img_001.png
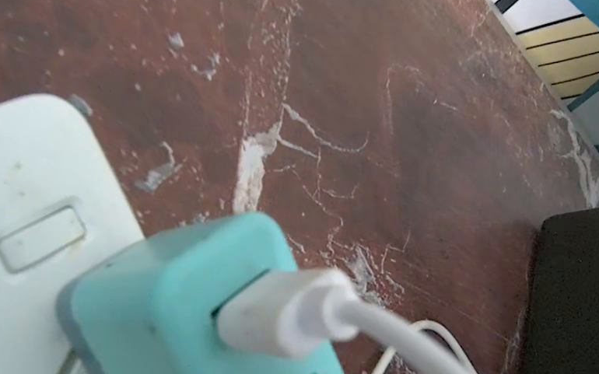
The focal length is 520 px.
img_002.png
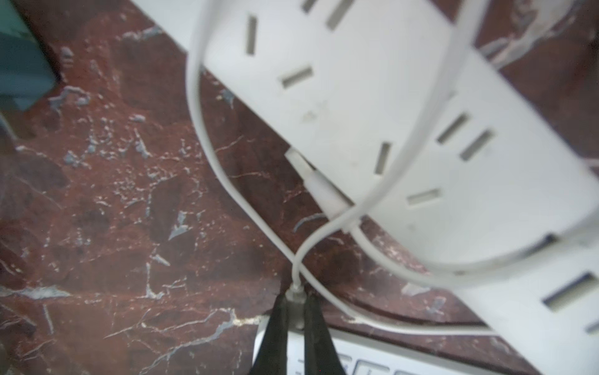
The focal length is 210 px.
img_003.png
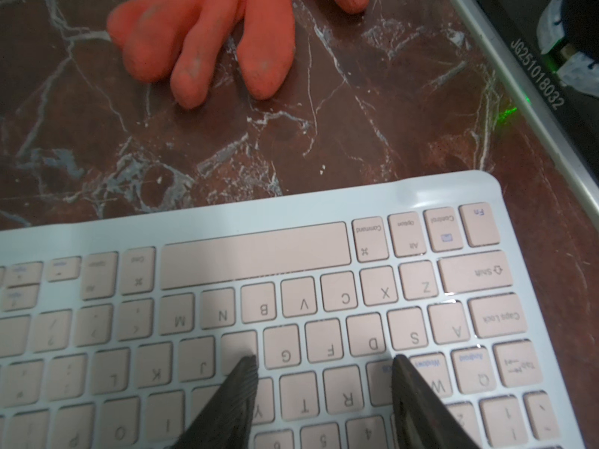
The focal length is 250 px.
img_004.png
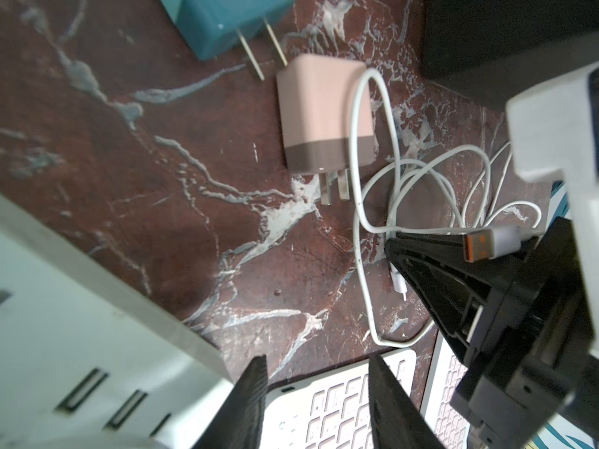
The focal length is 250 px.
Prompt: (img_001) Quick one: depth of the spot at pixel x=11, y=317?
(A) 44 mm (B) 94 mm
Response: B

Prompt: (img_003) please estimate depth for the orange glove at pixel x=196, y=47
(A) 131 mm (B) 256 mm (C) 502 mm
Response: A

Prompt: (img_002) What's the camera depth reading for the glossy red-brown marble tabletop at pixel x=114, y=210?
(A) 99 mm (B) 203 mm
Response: A

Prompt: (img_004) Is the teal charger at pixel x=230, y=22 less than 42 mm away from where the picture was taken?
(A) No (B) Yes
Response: A

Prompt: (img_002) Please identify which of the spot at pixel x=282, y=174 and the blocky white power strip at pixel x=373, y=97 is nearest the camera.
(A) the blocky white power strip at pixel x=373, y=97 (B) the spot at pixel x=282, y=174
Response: A

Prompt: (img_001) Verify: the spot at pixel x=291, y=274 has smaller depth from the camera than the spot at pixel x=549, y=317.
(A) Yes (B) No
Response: A

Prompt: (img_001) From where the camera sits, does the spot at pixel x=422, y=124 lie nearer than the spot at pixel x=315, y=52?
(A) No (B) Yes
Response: A

